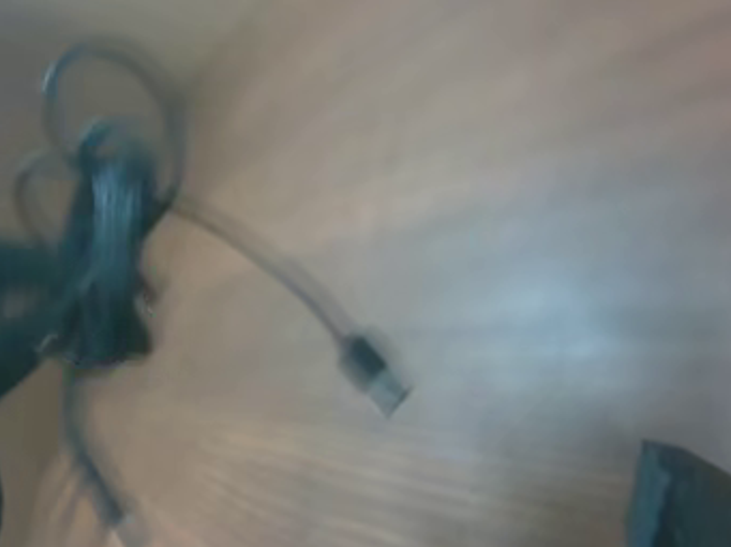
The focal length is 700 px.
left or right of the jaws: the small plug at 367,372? right
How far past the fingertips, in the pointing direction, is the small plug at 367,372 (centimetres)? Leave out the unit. 26.0
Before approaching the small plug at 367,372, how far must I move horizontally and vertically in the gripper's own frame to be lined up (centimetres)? right by 2.3 and down by 17.6
